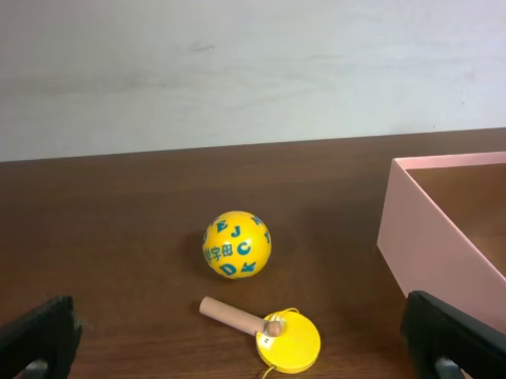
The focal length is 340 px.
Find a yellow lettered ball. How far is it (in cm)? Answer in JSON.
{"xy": [236, 240], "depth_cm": 32.0}
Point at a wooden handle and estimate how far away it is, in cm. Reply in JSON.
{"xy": [250, 324], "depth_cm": 27.4}
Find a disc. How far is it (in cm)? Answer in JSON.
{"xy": [290, 351], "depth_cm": 25.6}
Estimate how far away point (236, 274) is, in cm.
32.3
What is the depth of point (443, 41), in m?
0.548
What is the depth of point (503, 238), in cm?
36.2
